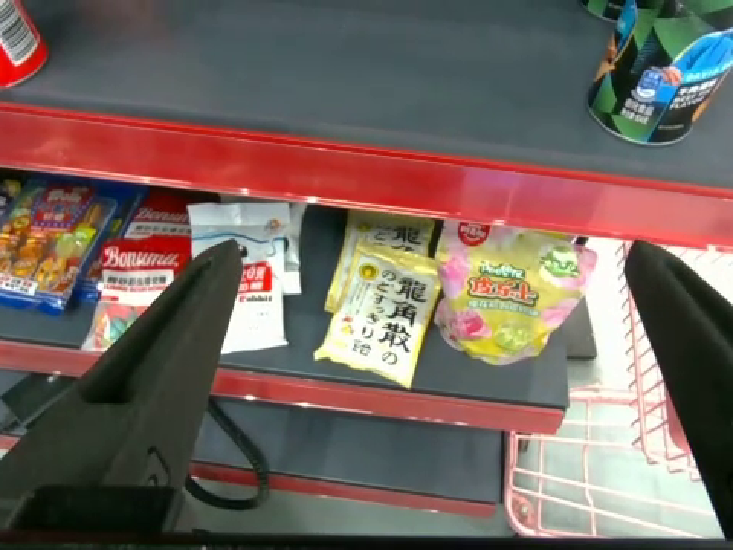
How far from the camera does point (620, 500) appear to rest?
102.8cm

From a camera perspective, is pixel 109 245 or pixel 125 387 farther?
pixel 109 245

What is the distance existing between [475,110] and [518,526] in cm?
87.9

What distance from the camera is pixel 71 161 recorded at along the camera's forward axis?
12.90 inches

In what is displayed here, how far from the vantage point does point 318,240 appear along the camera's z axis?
76.9 centimetres

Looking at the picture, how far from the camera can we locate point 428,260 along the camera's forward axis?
28.91 inches

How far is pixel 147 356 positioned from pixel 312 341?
23.85 inches

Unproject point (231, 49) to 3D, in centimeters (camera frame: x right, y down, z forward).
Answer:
(-9.2, -15.4, 34.7)

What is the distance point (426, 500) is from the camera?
97.7 centimetres

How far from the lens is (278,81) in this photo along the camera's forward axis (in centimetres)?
32.5

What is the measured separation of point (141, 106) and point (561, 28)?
0.304 m

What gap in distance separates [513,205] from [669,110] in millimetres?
102

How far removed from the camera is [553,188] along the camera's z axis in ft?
0.977

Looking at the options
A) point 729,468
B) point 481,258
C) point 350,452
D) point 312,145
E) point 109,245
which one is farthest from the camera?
point 350,452

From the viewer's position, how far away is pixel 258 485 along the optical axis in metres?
0.985

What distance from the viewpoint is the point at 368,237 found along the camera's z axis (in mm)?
755

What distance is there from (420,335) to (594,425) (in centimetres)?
65.6

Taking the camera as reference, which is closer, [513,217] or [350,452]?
[513,217]

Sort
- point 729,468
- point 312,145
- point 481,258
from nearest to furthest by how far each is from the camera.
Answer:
1. point 729,468
2. point 312,145
3. point 481,258

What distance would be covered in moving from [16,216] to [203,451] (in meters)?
0.544

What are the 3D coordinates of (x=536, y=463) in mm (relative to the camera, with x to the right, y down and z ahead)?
(354, 393, 1023)

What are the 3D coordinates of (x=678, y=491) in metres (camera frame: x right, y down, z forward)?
(0.677, 0.469, 1.050)

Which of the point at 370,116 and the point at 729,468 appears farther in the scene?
the point at 370,116
